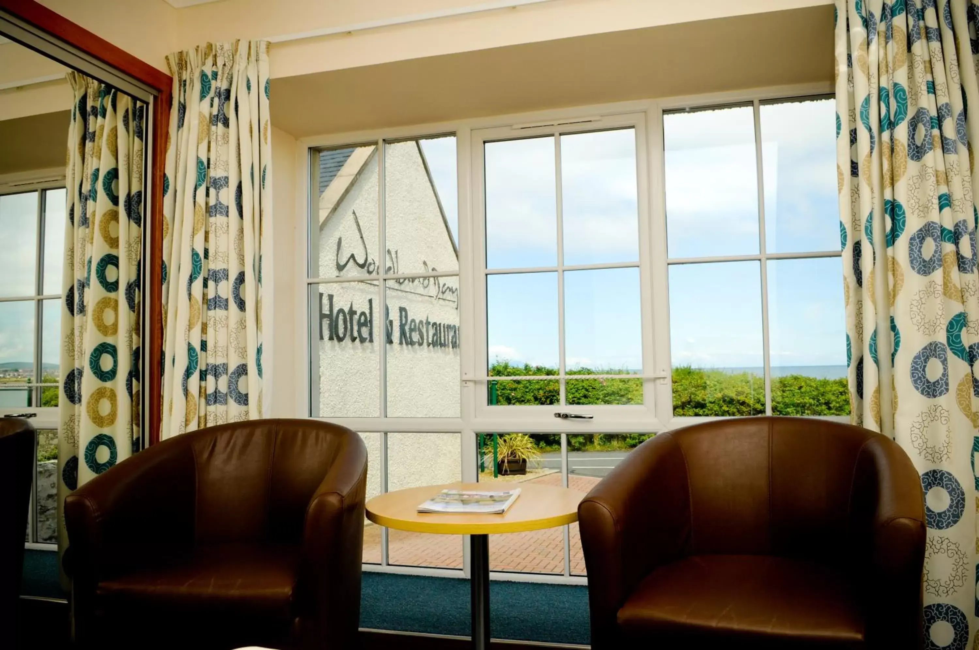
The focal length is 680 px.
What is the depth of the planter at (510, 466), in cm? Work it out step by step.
Edge pixels: (497, 467), (527, 466)
Actual size ≈ 13.5 cm
Size in the image = sqrt((527 - 497)^2 + (467 - 466)^2) = 30 px
Distance from the camera = focal length * actual size / size in the image = 680 * 13.5 / 30 = 306.0 cm
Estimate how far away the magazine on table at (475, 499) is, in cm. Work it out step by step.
Edge pixels: (424, 502), (515, 501)
Actual size ≈ 26.8 cm
Size in the image = sqrt((515 - 424)^2 + (502 - 501)^2) = 91 px
Distance from the camera = focal length * actual size / size in the image = 680 * 26.8 / 91 = 200.3 cm
